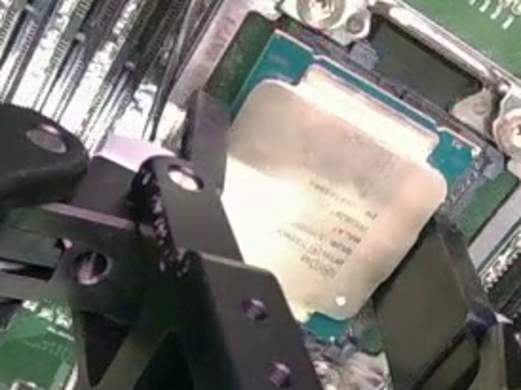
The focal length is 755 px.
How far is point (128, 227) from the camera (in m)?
0.105
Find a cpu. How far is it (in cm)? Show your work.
Pixel: (329, 202)
Opposite edges: (230, 130), (410, 247)
Size in the image = sqrt((410 - 230)**2 + (247 - 130)**2) = 215 px
True size ~ 4.3 cm
Depth = focal length * true size / size in the image = 755 * 4.3 / 215 = 15.1 cm
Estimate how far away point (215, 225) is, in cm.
10.4
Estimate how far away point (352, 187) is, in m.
0.143
